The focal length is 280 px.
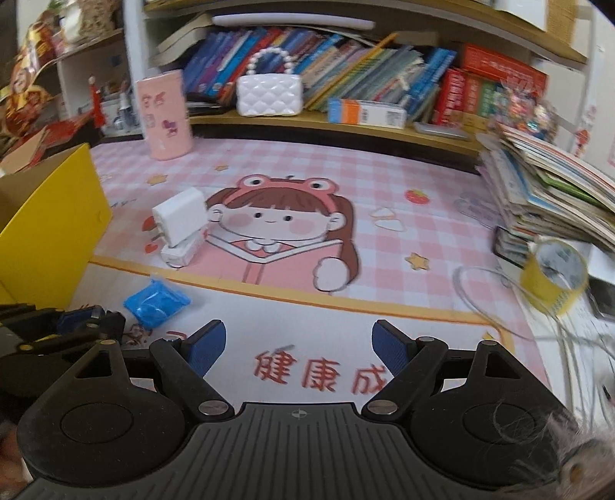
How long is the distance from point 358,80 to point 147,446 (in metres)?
0.604

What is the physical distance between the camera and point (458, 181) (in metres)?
0.433

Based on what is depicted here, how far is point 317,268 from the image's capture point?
0.282 m

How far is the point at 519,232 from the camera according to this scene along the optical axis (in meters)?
0.315

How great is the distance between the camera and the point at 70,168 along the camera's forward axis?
0.241 m

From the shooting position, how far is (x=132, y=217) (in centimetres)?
34.7

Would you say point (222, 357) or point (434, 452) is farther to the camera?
point (222, 357)

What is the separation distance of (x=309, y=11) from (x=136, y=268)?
562mm

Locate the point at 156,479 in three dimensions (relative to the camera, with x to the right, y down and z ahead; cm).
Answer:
(-2.4, 3.8, 3.3)

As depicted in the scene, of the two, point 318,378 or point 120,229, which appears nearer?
point 318,378

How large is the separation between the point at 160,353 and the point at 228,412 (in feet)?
0.117

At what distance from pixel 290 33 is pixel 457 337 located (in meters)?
0.585

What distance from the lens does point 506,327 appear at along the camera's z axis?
0.221 metres

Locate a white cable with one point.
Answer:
[500,307]

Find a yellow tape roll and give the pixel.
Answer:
(553, 276)

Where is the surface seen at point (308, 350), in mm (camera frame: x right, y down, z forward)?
(9, 74, 217)

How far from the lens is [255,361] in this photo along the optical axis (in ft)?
0.687

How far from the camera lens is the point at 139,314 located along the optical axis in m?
0.215

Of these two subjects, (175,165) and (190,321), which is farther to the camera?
(175,165)
